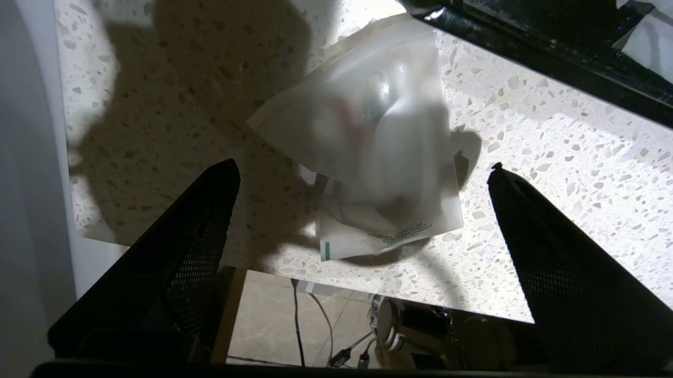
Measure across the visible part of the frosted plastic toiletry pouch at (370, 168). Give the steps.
Actual span: about 8.3 cm
Opposite edges: (331, 45), (396, 247)
Span in pixels = sqrt((396 - 331)^2 + (247 - 45)^2) = 212 px
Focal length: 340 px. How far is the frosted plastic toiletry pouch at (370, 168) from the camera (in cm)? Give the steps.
Depth = focal length * actual span / span in pixels = 340 * 8.3 / 212 = 13.3 cm
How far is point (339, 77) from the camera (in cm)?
11.4
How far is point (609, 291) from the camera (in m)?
0.07
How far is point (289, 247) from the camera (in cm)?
16.4
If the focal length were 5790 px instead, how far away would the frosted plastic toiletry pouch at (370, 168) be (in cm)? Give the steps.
Depth = focal length * actual span / span in pixels = 5790 * 8.3 / 212 = 226.7 cm
